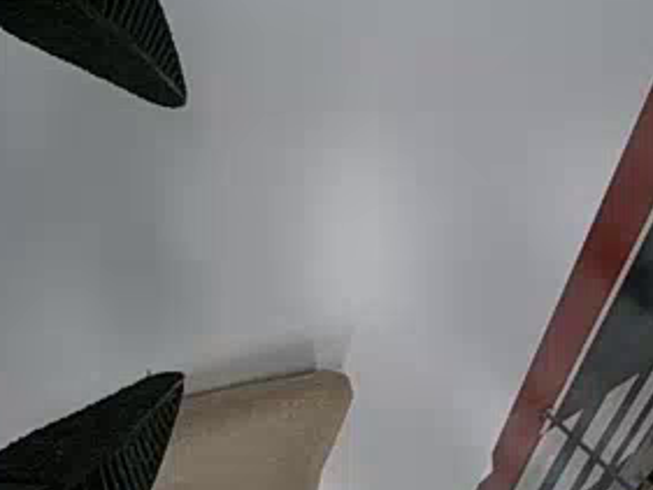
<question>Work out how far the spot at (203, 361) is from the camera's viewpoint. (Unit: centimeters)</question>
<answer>~33.8 cm.</answer>
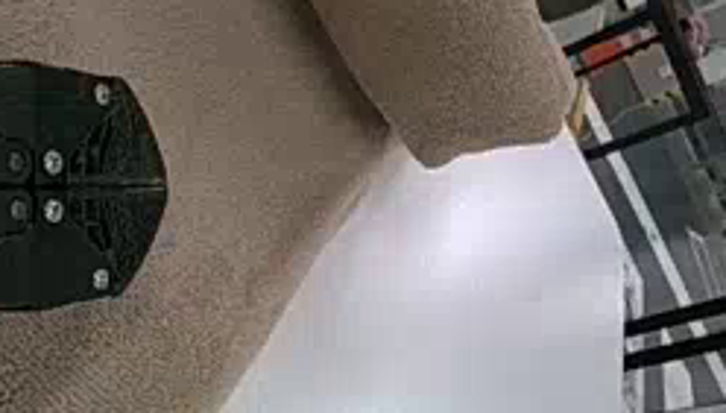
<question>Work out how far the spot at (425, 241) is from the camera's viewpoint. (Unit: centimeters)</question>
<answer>~39.4 cm.</answer>
